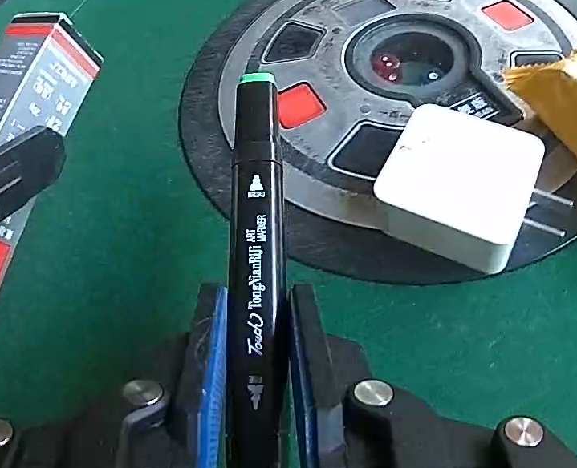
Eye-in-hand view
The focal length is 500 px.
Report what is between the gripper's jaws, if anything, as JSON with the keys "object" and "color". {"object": "marker", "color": "black"}
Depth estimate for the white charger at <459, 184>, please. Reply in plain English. Estimated at 6.0 inches.
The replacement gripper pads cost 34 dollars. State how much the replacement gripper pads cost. The replacement gripper pads cost 34 dollars.
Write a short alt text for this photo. A robot gripper's jaws surround a black art marker above a green table with a white plug adapter nearby.
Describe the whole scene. A black art marker with a green tip on its cap sits between two gripper jaws over a green surface. Behind it is a round grey and black panel with red and dark sections, with a white plug adapter resting on it. Part of a yellow-brown object shows at the right edge, and a box with red and grey areas is at the left.
